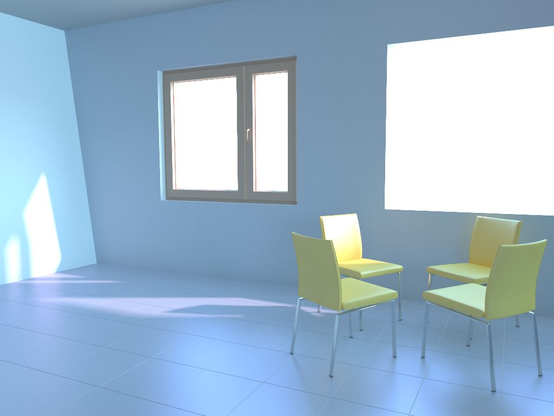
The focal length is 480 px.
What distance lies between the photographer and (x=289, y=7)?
400 centimetres

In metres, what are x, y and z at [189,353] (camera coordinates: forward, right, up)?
(2.74, -0.50, -0.83)

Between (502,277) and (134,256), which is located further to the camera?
(134,256)

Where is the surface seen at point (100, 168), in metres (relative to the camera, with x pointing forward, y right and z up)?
(5.09, -1.87, 0.42)

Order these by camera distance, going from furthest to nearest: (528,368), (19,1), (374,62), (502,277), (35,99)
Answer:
(35,99) → (19,1) → (374,62) → (528,368) → (502,277)

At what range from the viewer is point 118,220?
16.5ft

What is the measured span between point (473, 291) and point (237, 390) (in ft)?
4.48

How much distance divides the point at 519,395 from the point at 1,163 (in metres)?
4.41

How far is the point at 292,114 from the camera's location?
4.12 metres

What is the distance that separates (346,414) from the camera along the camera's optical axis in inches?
81.6

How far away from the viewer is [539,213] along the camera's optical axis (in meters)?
3.40

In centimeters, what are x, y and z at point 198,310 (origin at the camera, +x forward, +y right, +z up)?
(354, -58, -76)

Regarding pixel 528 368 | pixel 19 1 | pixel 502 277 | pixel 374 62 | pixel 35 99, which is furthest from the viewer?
pixel 35 99

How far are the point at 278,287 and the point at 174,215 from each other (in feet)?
4.30

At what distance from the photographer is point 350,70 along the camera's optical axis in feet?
12.5

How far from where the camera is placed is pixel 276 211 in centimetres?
421

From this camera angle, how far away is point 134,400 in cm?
220

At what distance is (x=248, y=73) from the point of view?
4.28 metres

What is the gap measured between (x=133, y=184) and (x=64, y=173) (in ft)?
2.48

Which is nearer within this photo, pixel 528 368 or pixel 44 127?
pixel 528 368

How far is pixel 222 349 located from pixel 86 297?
5.45 feet

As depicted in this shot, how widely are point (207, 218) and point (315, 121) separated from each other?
4.56 feet

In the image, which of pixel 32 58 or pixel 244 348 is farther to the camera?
pixel 32 58
